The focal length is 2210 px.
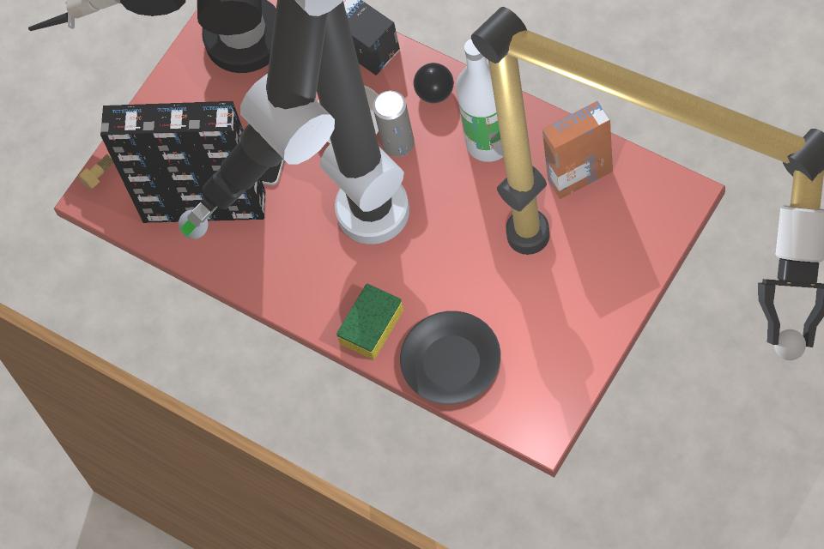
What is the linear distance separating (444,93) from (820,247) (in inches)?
33.26

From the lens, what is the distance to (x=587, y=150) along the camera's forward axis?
3.462 meters

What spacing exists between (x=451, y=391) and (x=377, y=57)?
23.51 inches

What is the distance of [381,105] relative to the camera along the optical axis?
138.27 inches

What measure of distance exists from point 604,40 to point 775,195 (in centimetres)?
50.6

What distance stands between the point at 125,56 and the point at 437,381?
5.296ft

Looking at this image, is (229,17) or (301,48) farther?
(229,17)

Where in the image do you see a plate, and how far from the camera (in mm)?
[450, 357], 3458 mm

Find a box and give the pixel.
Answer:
(578, 149)

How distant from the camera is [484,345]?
3453 mm

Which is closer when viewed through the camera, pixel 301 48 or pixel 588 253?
pixel 301 48

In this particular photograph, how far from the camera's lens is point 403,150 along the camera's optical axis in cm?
360.3

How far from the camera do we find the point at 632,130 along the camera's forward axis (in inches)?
179.70

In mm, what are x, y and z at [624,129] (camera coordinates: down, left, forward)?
(-300, -439, 4568)

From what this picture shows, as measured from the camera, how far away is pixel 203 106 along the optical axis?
3.351m

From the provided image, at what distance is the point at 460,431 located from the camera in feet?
14.190

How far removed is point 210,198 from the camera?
10.242ft

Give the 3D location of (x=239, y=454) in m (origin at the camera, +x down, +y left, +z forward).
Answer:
(0.273, 0.263, 3.358)

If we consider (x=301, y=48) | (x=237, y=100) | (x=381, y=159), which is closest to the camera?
(x=301, y=48)
